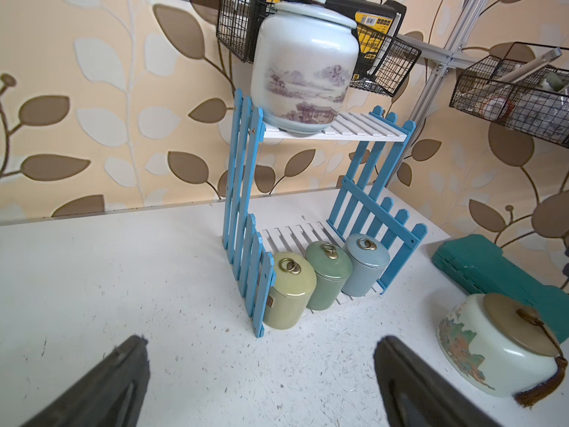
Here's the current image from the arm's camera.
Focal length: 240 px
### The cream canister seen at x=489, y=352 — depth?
approx. 39.2 centimetres

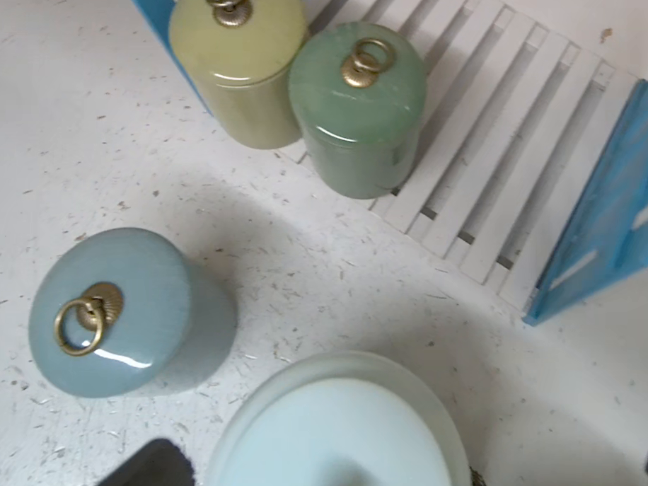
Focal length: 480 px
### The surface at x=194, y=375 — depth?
approx. 31.6 centimetres

